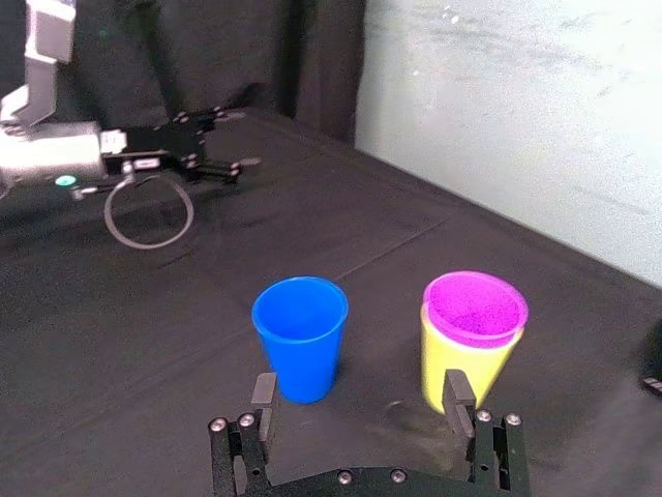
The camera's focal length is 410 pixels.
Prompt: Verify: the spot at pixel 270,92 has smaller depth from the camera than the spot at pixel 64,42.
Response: nope

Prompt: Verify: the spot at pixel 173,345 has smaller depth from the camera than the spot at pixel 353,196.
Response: yep

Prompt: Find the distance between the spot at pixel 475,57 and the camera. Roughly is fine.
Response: Estimated at 30 in.

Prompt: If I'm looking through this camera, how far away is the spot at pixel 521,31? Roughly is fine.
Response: Its depth is about 27 in.

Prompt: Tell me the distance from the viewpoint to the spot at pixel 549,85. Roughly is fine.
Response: I'd estimate 27 in.

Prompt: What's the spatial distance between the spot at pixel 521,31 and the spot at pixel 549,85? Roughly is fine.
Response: About 4 in.

